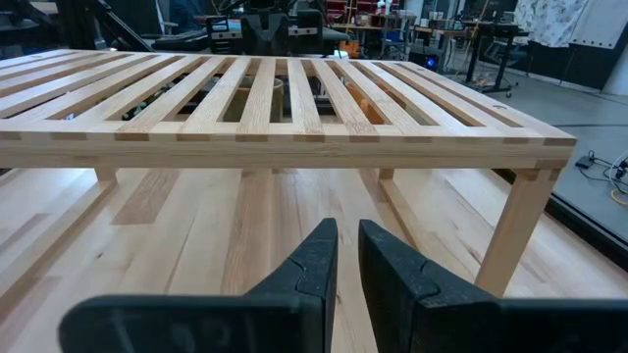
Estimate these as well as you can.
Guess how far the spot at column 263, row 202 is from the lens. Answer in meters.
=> Depth: 0.422 m.
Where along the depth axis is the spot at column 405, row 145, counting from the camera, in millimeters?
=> That's 164 mm.
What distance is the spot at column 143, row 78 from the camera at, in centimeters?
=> The depth is 25.0 cm.
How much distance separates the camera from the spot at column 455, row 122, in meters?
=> 0.188 m or so.
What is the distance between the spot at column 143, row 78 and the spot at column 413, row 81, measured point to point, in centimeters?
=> About 22.7 cm, straight-line.
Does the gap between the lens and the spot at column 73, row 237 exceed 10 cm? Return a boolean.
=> true
